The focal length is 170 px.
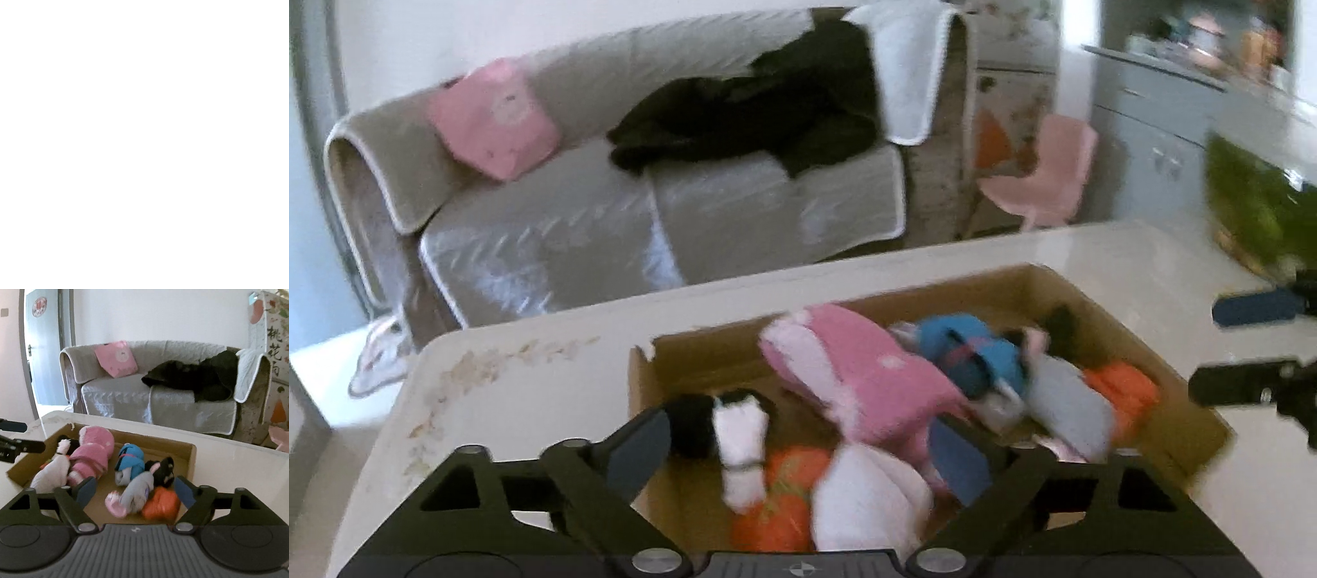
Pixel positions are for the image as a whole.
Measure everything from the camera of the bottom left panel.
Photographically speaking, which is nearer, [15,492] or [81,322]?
[15,492]

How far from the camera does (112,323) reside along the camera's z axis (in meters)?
1.499

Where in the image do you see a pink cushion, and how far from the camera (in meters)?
(116, 357), 1.396 meters

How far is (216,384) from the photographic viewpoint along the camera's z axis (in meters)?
0.958

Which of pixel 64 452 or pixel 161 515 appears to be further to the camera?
pixel 64 452

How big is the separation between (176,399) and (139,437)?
73.8 centimetres

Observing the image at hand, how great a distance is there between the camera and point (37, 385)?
6.675 ft

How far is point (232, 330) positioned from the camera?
119.5 centimetres

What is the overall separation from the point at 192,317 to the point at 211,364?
2.192 ft

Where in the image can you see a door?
(43, 355)

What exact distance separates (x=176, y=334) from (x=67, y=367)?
1064 mm

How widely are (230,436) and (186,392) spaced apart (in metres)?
0.424

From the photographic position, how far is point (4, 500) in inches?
8.86

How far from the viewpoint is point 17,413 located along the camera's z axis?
118.7 centimetres

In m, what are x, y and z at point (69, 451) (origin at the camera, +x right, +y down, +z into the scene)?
(-0.165, 0.039, 0.338)

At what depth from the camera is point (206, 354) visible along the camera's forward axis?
128.3 cm

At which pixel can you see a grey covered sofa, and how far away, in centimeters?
(148, 393), 110.0 centimeters

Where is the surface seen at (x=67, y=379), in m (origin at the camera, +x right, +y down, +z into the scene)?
(-0.662, -0.476, 1.280)

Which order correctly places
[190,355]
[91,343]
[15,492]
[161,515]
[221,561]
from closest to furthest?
[221,561] < [161,515] < [15,492] < [190,355] < [91,343]

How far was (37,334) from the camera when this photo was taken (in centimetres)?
160.5
